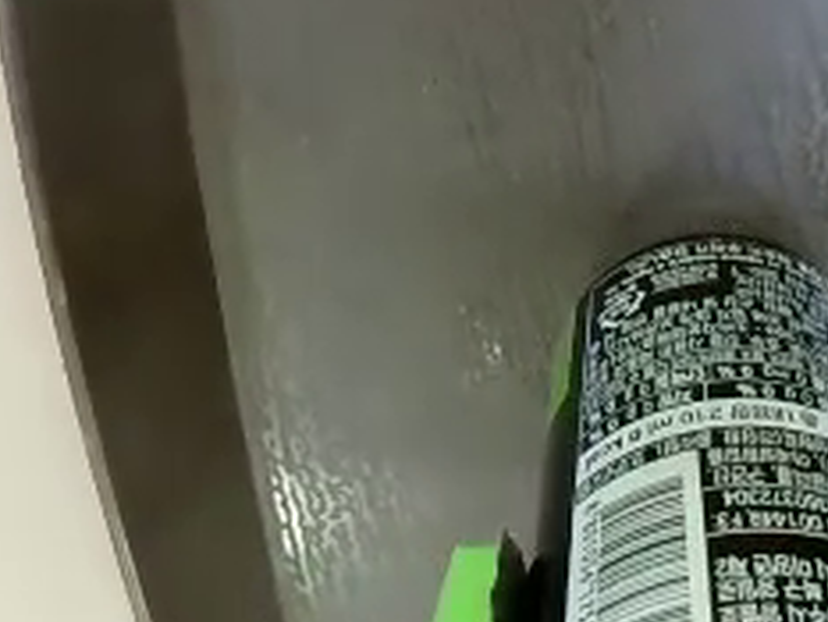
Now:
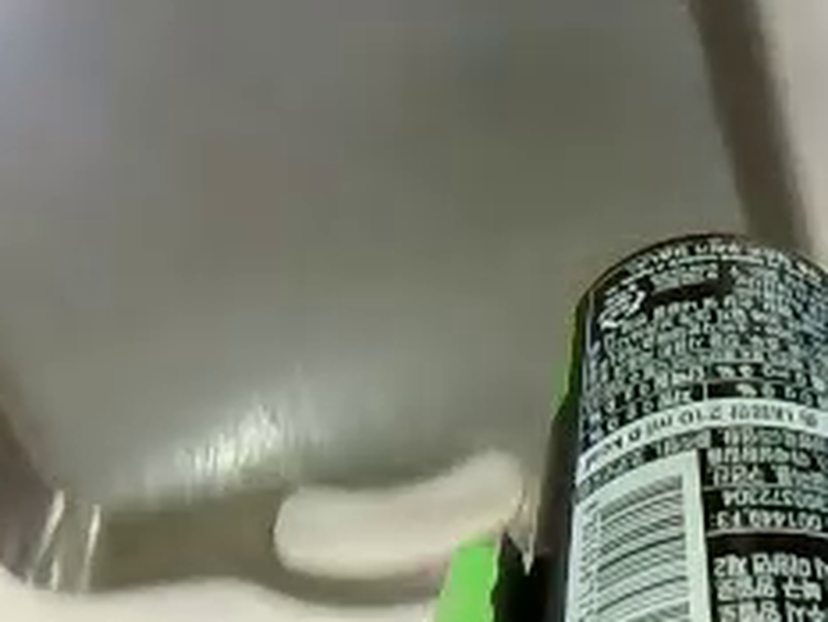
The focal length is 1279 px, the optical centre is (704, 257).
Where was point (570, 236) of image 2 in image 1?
out of view
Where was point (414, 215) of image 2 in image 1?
out of view
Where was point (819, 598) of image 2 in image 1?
on the gripper
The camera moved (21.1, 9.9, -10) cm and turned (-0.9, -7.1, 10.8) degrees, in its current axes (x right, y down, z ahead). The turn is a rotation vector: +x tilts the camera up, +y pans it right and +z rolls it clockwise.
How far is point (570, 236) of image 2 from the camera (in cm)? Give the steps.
Match in image 1: out of view, so can't triangulate
Depth by eye ≈ 36.0 cm
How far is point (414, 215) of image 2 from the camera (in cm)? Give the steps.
Match in image 1: out of view, so can't triangulate
Depth by eye ≈ 35.5 cm
